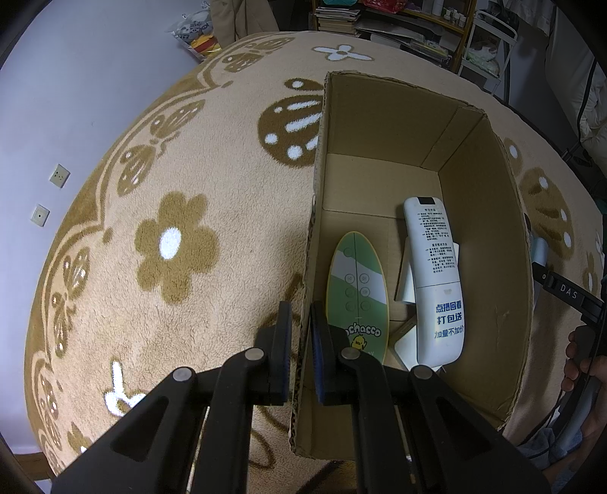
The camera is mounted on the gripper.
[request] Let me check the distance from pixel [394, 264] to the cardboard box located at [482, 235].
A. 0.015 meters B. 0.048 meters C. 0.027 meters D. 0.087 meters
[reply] D.
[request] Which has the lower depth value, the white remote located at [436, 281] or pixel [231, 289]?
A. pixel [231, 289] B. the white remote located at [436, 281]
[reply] B.
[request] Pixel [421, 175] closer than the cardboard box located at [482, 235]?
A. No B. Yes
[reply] A.
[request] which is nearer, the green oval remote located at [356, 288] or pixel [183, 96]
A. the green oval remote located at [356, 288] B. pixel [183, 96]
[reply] A.
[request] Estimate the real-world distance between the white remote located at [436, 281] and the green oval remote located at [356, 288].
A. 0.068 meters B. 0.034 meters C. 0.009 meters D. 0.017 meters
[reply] A.
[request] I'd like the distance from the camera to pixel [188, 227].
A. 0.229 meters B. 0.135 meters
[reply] A.
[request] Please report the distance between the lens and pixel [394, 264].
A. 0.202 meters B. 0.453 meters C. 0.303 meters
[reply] A.
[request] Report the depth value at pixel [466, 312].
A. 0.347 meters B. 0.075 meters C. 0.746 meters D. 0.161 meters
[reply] D.
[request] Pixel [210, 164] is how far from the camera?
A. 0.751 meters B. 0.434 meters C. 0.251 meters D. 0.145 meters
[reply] C.
